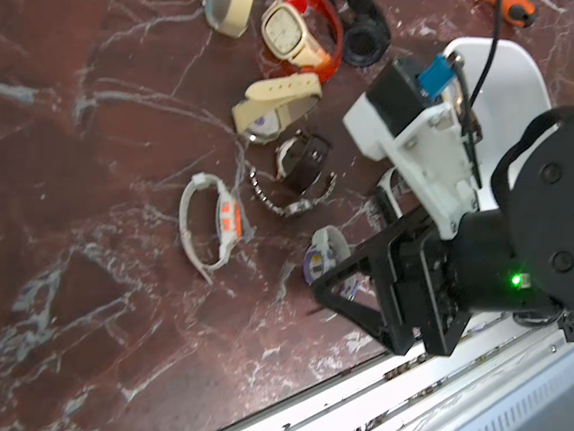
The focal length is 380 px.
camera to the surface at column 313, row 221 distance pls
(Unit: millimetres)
346
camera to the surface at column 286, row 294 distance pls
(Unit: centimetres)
32.0
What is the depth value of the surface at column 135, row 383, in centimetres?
27.4
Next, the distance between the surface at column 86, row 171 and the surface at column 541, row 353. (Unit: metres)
0.479
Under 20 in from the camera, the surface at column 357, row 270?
yes
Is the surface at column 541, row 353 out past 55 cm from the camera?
no
